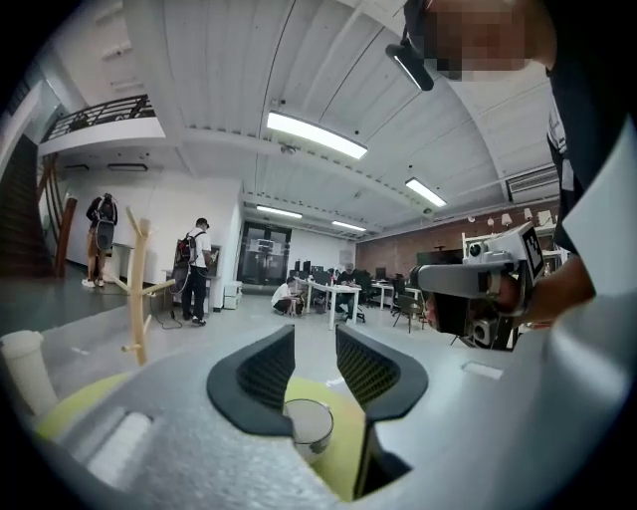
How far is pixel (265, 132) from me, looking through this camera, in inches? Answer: around 76.1 inches
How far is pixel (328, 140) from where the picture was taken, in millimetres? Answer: around 1611 millimetres
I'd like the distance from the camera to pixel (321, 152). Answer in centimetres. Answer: around 238.8 centimetres
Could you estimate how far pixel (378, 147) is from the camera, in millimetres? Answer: around 2093 millimetres
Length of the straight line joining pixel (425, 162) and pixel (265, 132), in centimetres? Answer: around 281.8 centimetres
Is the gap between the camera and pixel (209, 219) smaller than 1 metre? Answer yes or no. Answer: no
